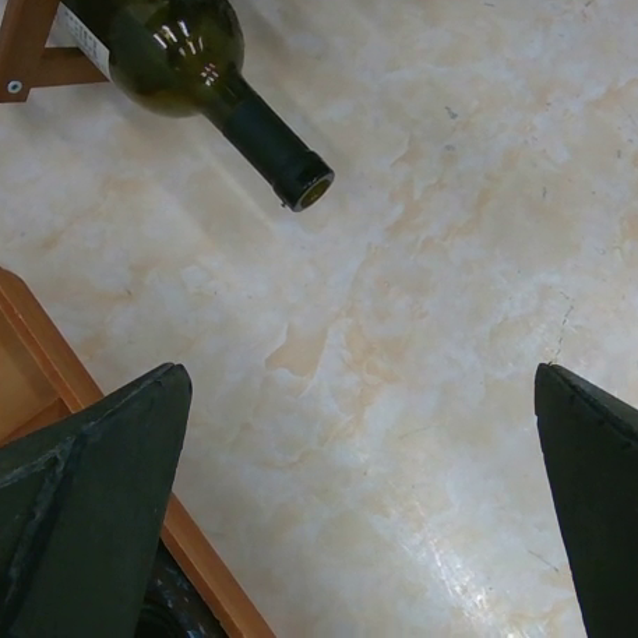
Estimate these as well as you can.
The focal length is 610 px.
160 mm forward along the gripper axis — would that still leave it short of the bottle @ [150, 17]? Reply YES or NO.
YES
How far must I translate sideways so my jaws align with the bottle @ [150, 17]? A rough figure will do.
Approximately 0.10 m left.
